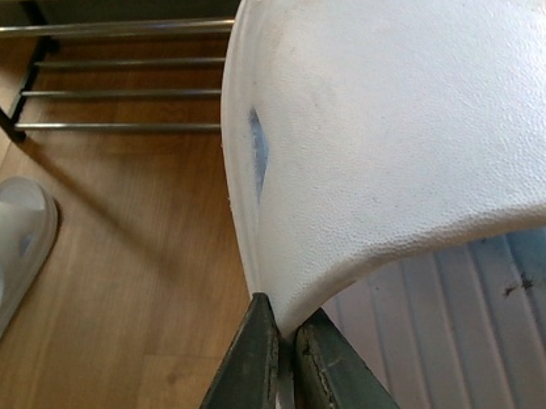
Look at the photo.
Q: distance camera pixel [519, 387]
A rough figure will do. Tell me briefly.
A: Somewhere near 124 millimeters.
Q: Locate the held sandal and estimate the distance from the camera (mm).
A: [453, 96], 80 millimeters
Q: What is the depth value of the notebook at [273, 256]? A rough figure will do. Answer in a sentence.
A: This image doesn't seem to have a notebook in it.
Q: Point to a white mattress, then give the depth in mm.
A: I'd need a view that shows the white mattress, and this one doesn't.
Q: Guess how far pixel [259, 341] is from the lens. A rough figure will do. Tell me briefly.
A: Looks like 79 millimeters.
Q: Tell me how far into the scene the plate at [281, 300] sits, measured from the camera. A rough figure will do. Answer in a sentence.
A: This image doesn't seem to have a plate in it.
